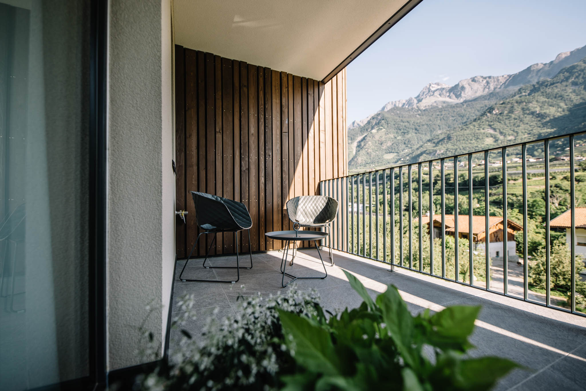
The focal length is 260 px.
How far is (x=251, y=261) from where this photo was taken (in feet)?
9.36

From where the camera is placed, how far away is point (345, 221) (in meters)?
3.63

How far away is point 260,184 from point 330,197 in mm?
1043

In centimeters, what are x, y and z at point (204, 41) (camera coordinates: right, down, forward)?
(-113, -194, 327)

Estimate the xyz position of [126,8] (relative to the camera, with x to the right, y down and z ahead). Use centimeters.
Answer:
(-66, -74, 102)

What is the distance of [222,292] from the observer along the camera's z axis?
2078 mm

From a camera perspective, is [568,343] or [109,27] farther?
[568,343]

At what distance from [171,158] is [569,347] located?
2711 millimetres

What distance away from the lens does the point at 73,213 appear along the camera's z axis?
2.96 ft

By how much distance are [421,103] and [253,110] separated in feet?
126

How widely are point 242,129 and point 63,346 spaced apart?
3.14 m

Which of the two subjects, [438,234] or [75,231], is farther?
[438,234]

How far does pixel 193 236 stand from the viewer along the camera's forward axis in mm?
3312

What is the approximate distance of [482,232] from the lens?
77.8 feet

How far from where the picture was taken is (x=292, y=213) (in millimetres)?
3334

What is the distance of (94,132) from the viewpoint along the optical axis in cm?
94

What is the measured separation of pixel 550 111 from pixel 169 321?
3550cm

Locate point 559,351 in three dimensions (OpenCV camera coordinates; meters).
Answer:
(1.27, 0.74, 1.23)

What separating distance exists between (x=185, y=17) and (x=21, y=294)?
3087 millimetres

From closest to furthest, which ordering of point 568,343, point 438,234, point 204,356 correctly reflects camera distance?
point 204,356, point 568,343, point 438,234

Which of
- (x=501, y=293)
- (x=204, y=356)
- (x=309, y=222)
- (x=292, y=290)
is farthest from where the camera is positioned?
(x=309, y=222)

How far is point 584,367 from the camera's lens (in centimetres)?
112

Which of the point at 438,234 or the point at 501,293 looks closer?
the point at 501,293
